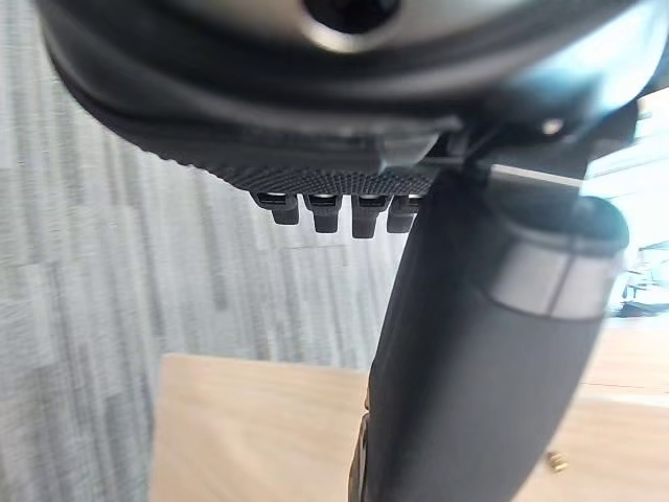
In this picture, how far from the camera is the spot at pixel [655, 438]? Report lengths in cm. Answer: It's about 12.1 cm away.
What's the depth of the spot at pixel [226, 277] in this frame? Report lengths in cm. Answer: Roughly 70.4 cm from the viewpoint.
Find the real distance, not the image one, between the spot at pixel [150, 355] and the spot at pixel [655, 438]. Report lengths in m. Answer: Roughly 0.673 m in a straight line.
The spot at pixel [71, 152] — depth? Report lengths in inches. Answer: The camera is 20.9 in from the spot at pixel [71, 152].
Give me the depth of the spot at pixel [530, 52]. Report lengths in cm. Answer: It's 3.7 cm away.
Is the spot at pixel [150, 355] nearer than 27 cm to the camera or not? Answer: No
